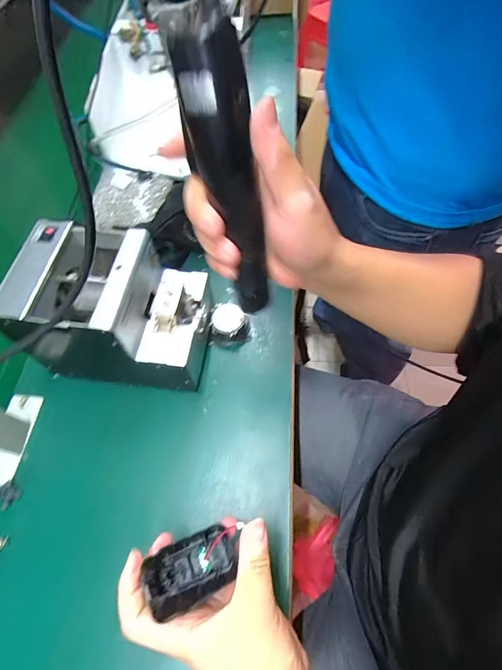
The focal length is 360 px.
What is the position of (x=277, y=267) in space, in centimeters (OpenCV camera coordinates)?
(2.2, -5.4, 28.7)

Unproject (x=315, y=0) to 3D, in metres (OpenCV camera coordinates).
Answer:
(0.335, -1.728, 1.827)

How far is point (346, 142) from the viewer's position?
486 millimetres

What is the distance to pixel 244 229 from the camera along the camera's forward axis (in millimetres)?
261

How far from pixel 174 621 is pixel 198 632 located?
0.067 ft

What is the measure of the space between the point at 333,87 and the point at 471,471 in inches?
18.55

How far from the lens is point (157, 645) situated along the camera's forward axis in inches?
10.11

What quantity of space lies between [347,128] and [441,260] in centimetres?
24.0

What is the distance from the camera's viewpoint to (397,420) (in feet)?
1.690

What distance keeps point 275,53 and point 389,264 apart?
717mm

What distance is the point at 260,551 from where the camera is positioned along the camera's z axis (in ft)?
0.888

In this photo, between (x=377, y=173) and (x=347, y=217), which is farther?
(x=347, y=217)

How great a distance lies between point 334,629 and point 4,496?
1.445ft

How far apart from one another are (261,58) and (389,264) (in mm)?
686

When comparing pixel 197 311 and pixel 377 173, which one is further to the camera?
pixel 377 173

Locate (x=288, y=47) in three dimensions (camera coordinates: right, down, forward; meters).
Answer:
(0.087, -0.658, 0.812)

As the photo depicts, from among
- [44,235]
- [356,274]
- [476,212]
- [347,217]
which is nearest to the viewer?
[356,274]

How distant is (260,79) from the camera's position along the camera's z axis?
746 millimetres

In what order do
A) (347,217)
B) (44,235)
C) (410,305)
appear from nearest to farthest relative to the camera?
(410,305)
(44,235)
(347,217)

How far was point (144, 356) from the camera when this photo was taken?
383 millimetres

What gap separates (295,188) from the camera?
8.95 inches

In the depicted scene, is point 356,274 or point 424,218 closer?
point 356,274

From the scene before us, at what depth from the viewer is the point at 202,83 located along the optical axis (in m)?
0.189
